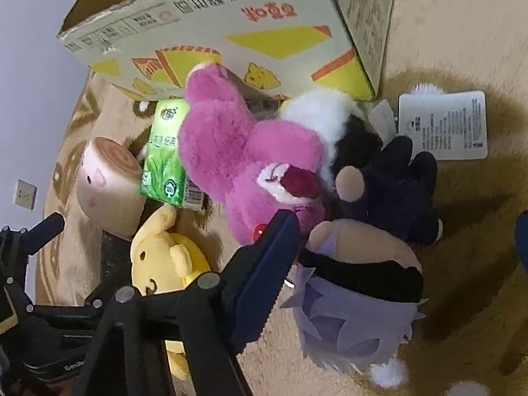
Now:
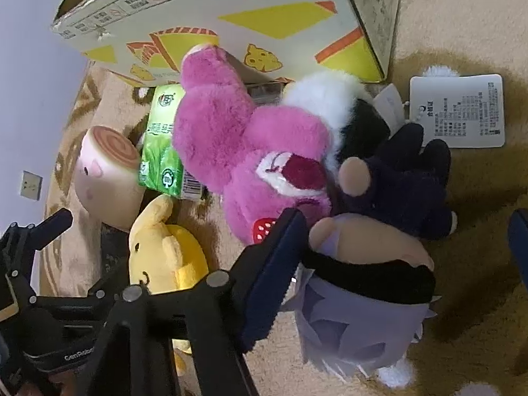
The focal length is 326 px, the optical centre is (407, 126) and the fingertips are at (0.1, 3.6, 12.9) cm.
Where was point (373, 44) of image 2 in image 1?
[364, 64]
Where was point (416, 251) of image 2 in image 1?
[407, 254]
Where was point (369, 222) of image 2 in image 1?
[363, 226]
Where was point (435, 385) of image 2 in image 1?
[425, 384]
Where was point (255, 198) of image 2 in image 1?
[257, 204]
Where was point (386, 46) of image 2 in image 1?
[377, 66]
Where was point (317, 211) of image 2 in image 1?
[312, 217]
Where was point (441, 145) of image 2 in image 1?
[428, 156]
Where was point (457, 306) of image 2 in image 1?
[444, 308]
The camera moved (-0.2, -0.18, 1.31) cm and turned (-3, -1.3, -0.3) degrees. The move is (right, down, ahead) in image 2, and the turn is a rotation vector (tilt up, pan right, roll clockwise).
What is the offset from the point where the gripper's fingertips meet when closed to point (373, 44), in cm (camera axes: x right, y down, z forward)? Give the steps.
Match in image 1: (364, 64)
Lens distortion: small
Corrected for the turn = (364, 64) rotated by (3, 1.3, 0.3) degrees = (371, 46)
Shift in x = 371 - 373 = -2 px, too small to triangulate
Estimated depth ~ 14.7 cm
Right of the camera = (x - centre x) * depth / focal length = (373 - 407) * 14.7 / 326 = -1.5 cm
Down from the camera = (y - centre y) * depth / focal length = (44 - 126) * 14.7 / 326 = -3.7 cm
From the fingertips = (right, down, depth) - fingertips = (-1.5, -3.7, 14.7) - (0.1, 3.6, 12.9) = (-1.6, -7.3, 1.8) cm
Between the fingers? no
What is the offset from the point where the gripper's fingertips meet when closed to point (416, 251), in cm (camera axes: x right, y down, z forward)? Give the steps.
Match in image 1: (407, 254)
Lens distortion: small
Corrected for the turn = (407, 254) rotated by (3, 1.3, 0.3) degrees = (414, 235)
Shift in y = 235 - 251 = -16 px
Pixels from centre = 235 - 126 = 109 px
Depth = (focal length * move down - pixels from centre * move ahead) / shift = (326 * (-0.18) - 109 * 1.31) / (-16) = (-58.68 - 142.79) / (-16) = -201.47 / (-16) = 12.6 cm
Right of the camera ~ 0.4 cm
Down from the camera ~ 5.1 cm
From the fingertips = (right, down, depth) - fingertips = (0.4, 5.1, 12.6) - (0.1, 3.6, 12.9) = (0.3, 1.5, -0.3) cm
Between the fingers? maybe
